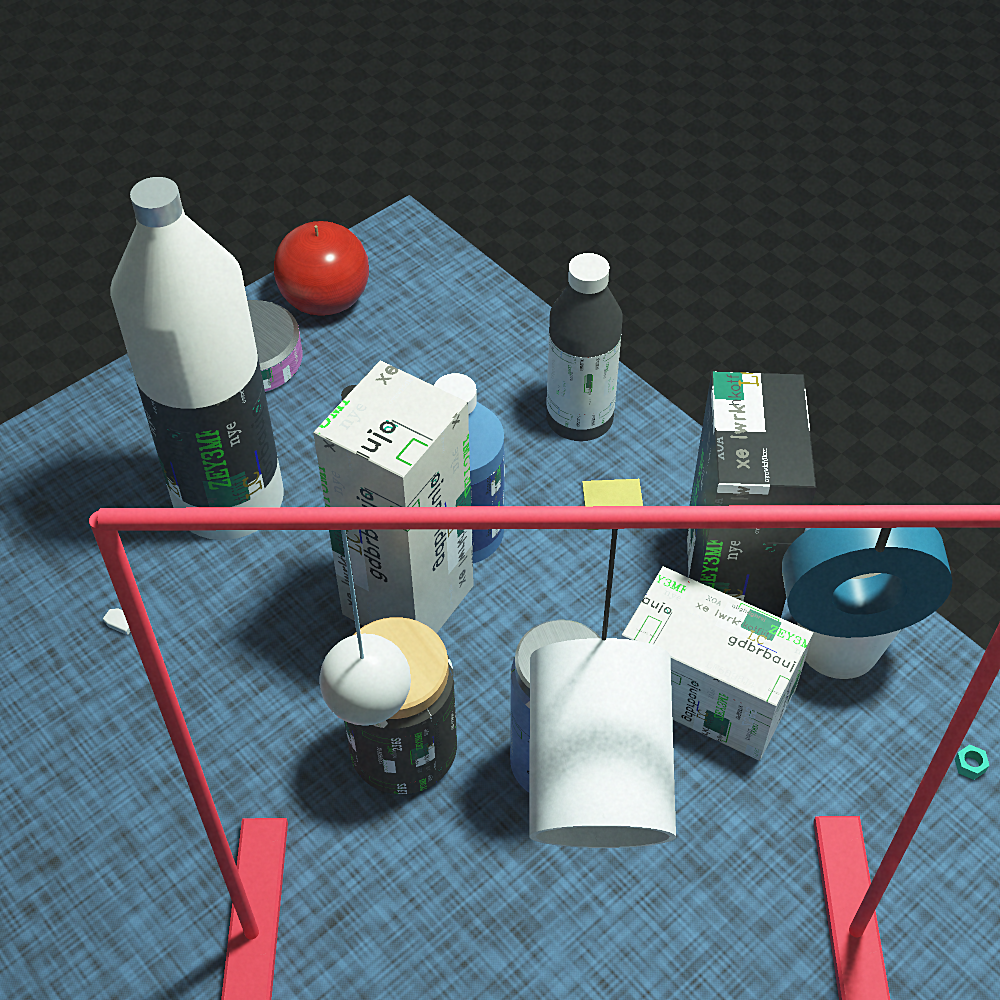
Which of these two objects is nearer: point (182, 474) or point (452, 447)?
point (452, 447)

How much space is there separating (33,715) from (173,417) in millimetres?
237

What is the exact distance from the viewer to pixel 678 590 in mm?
1011

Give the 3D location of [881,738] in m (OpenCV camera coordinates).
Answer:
(0.270, 0.169, 1.028)

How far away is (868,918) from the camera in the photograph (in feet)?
2.964

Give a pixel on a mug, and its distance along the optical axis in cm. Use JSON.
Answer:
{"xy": [601, 744], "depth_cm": 63.7}

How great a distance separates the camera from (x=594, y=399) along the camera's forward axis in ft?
3.798

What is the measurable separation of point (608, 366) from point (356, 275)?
9.87 inches

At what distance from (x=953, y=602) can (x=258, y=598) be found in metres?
1.251

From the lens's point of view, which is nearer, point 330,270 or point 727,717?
point 727,717

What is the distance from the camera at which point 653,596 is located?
39.70 inches

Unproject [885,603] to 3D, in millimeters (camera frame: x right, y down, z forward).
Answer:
(169, 45, 639)

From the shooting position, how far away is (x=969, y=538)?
2112mm

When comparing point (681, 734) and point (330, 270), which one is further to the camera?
point (330, 270)

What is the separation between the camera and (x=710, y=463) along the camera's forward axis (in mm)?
992

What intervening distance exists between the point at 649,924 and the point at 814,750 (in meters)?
0.177

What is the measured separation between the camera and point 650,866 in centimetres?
97.0

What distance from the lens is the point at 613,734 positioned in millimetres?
639
